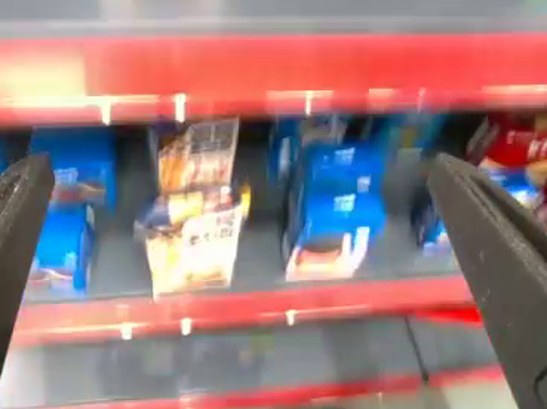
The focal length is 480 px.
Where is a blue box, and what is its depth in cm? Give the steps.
Position in the image: (60, 274)
Opposite edges: (56, 293), (68, 205)
Apparent size = √((68 − 56)² + (293 − 205)²) = 89 px
Actual size ≈ 11.6 cm
Distance = focal length × actual size ÷ apparent size = 480 × 11.6 ÷ 89 = 62.6 cm
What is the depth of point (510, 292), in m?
0.09
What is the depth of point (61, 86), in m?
0.29
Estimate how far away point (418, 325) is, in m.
1.05
